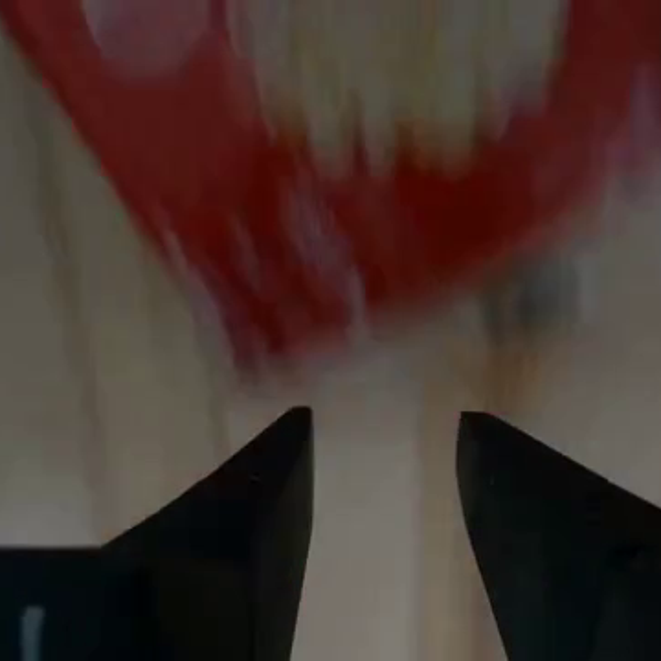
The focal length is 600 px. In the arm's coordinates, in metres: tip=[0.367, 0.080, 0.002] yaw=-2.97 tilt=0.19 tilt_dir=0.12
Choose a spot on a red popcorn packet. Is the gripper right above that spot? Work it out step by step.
Red popcorn packet: at (305, 250)
Spot straight below the gripper: (400, 418)
Gap right in the image ≈ -0.018 m
Gap up in the image ≈ 0.033 m
Image right, in the arm's axes = (cos(yaw), sin(yaw)) = (cos(-2.97), sin(-2.97)) = (-0.985, -0.171)
Image up, in the arm's axes = (-sin(yaw), cos(yaw)) = (0.171, -0.985)
Move = gap right · image right + gap up · image up = -0.018 · (-0.985, -0.171) + 0.033 · (0.171, -0.985) = (0.023, -0.029) m
Target = tip + move = (0.367, 0.080) + (0.023, -0.029) = (0.390, 0.051) m
Length of the move = √(0.023² + (-0.029)²) = 0.037 m
Lined up (within 0.02 m)? 0.037 ≥ 0.02, so no
